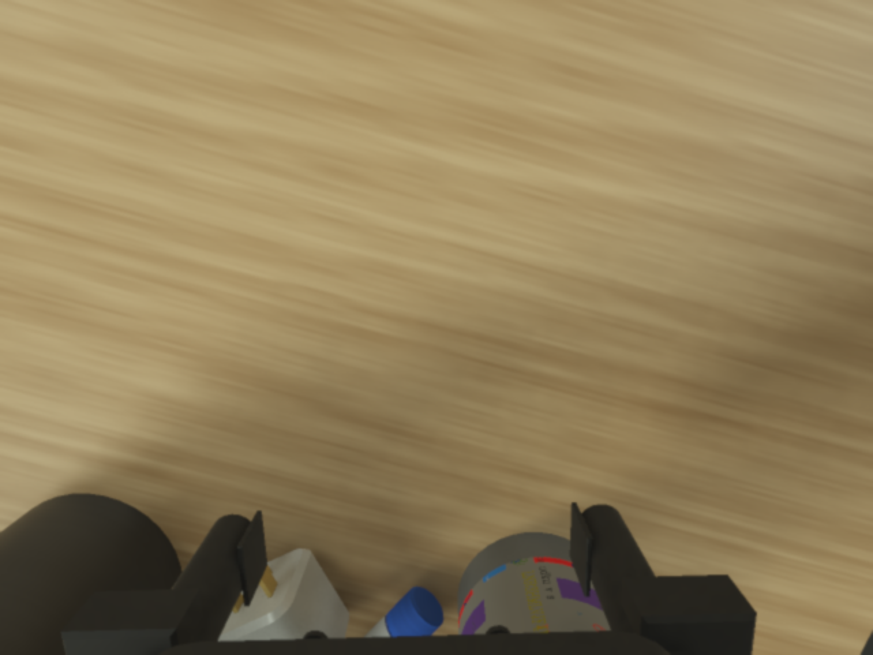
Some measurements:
How far forward along the approach axis does the plug sit relative to the gripper's fingertips? Use cm. 0.8
Calculate the end-effector-frame translation, excluding approach, that aligns the gripper with the plug. Use cm. left: 4.0 and down: 2.9
Identify the one nearer the gripper fingertips: the spot at 52,390 or the spot at 531,527. spot at 531,527
How much should the hand move up or down, in its own frame, to line up with the spot at 289,329? Use cm. up: 5.0
Along the approach direction, how far must the gripper still advance to reach the spot at 289,329? Use cm. 4.1
Check: the spot at 289,329 lies to the left of the end effector? Yes.
